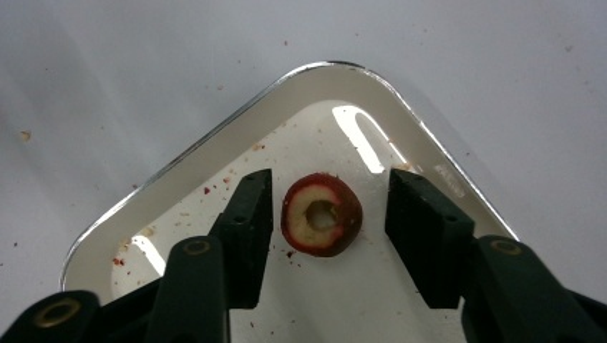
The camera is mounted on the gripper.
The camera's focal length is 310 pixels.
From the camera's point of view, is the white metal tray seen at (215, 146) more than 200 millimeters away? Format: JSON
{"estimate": false}
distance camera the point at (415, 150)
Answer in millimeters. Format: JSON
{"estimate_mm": 114}
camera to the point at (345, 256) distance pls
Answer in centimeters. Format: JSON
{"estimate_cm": 12.0}
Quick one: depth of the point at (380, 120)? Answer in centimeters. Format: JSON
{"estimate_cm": 12.2}
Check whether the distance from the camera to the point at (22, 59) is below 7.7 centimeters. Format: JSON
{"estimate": false}
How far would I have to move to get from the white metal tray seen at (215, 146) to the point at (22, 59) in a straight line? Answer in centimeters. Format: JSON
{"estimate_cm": 12.1}
